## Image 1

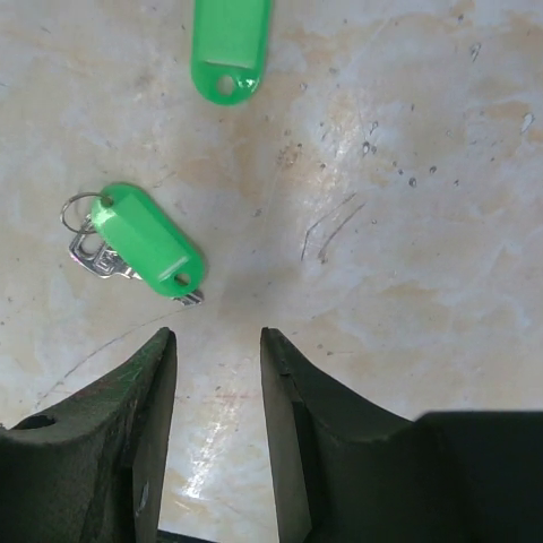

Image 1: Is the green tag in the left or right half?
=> Left.
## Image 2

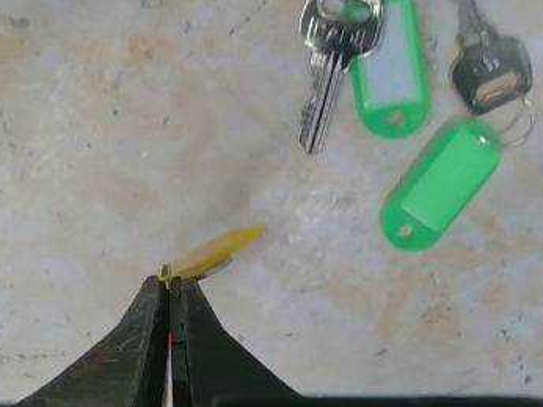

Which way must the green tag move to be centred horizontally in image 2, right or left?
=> Left.
